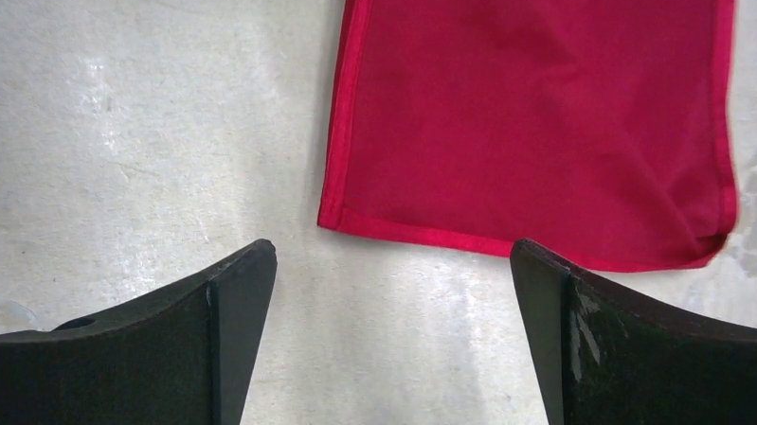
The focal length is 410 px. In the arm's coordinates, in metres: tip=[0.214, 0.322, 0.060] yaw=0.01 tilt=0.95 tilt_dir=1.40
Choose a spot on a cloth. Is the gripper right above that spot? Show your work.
Cloth: pixel (530, 107)
Spot straight below the gripper: (369, 239)
Offset right in the image: about 0.086 m
Offset up in the image: about 0.069 m
Image right, in the arm's axes = (cos(yaw), sin(yaw)) = (cos(0.01), sin(0.01)) = (1.000, 0.010)
Image up, in the arm's axes = (-sin(yaw), cos(yaw)) = (-0.010, 1.000)
Move = offset right * image right + offset up * image up = 0.086 * (1.000, 0.010) + 0.069 * (-0.010, 1.000) = (0.085, 0.070) m
New position = tip + move = (0.214, 0.322) + (0.085, 0.070) = (0.299, 0.392) m
Length of the move = sqrt(0.085^2 + 0.070^2) = 0.110 m
Lined up (within 0.02 m)? 0.110 >= 0.02, so no
